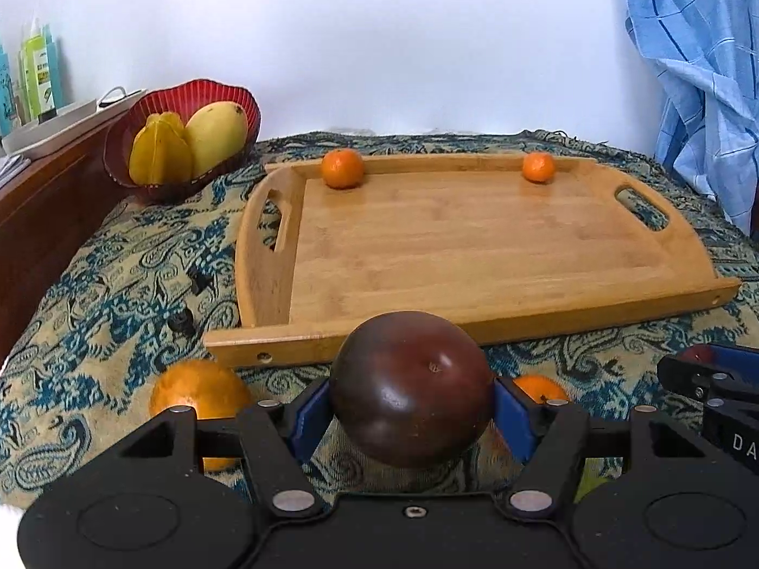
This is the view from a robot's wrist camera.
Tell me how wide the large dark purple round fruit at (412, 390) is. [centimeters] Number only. 5.6
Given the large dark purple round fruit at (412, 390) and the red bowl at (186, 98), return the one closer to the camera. large dark purple round fruit
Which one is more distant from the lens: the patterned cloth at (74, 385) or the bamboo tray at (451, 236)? bamboo tray
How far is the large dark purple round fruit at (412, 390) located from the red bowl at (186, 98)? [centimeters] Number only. 57.5
